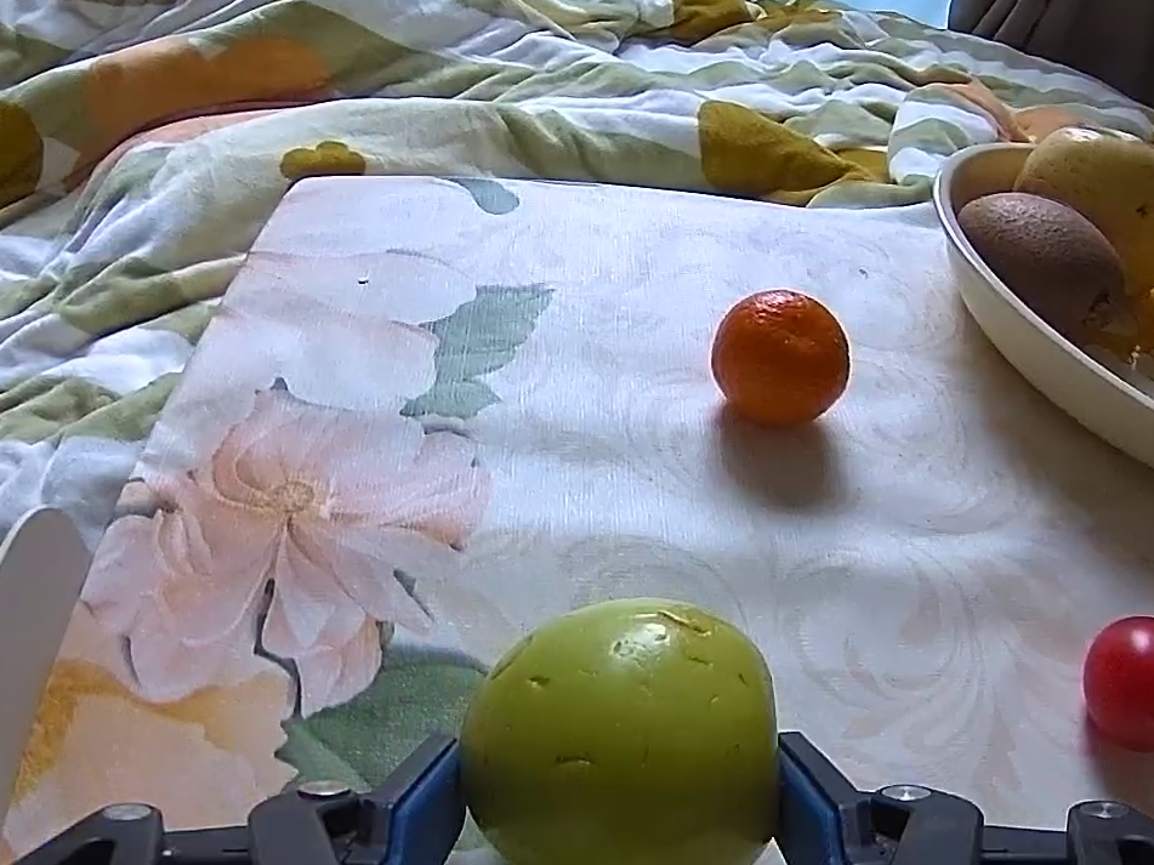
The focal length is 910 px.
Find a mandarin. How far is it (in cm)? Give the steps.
Pixel: (780, 360)
Opposite edges: (749, 294), (812, 421)
Size in pixels = √((812 − 749)² + (421 − 294)²) = 142 px
Actual size ≈ 3.7 cm
Depth = focal length × actual size ÷ size in pixels = 910 × 3.7 ÷ 142 = 23.7 cm
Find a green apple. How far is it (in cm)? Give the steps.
Pixel: (618, 747)
Opposite edges: (460, 753), (777, 753)
Size in pixels = 777 − 460 = 317 px
Actual size ≈ 4.6 cm
Depth = focal length × actual size ÷ size in pixels = 910 × 4.6 ÷ 317 = 13.2 cm
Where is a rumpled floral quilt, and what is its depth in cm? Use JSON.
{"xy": [10, 189], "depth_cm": 63.9}
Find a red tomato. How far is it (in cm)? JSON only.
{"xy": [1144, 681], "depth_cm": 17.6}
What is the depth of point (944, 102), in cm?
77.9
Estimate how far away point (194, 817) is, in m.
0.16
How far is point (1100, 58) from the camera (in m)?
1.19
